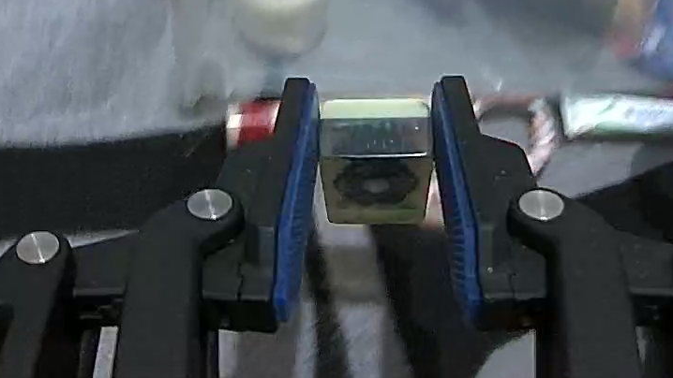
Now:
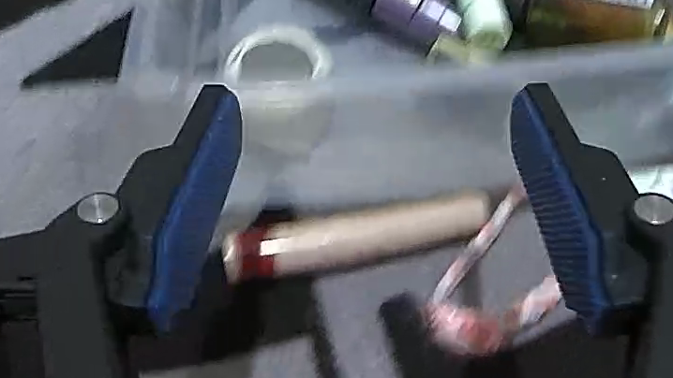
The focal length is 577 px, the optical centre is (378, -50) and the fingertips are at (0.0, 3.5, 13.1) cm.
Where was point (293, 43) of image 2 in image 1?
out of view
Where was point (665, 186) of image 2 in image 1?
[617, 112]
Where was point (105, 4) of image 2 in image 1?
out of view
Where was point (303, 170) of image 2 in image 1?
[298, 64]
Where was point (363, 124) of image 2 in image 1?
[353, 31]
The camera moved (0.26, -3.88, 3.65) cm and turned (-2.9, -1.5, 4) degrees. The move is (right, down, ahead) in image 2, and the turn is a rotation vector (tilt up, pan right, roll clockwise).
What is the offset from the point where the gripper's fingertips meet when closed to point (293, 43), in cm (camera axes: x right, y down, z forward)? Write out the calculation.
Same point in image 1: out of view, so can't triangulate
Depth ~ 19.9 cm
Right of the camera = (x - centre x) * depth / focal length = (293 - 378) * 19.9 / 577 = -2.9 cm
Down from the camera = (y - centre y) * depth / focal length = (43 - (-50)) * 19.9 / 577 = 3.2 cm
Offset = (right, down, depth) - fingertips = (-2.9, 3.2, 19.9) - (0.0, 3.5, 13.1) = (-2.9, -0.3, 6.8) cm
Between the fingers? no
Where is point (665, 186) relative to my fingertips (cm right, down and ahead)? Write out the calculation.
Same point in image 1: (617, 112)
Lens distortion: too large to triangulate
Depth ~ 17.8 cm
Right of the camera ~ 10.4 cm
Down from the camera ~ 8.6 cm
Offset = (right, down, depth) - fingertips = (10.4, 8.6, 17.8) - (0.0, 3.5, 13.1) = (10.4, 5.1, 4.7) cm
Between the fingers? no
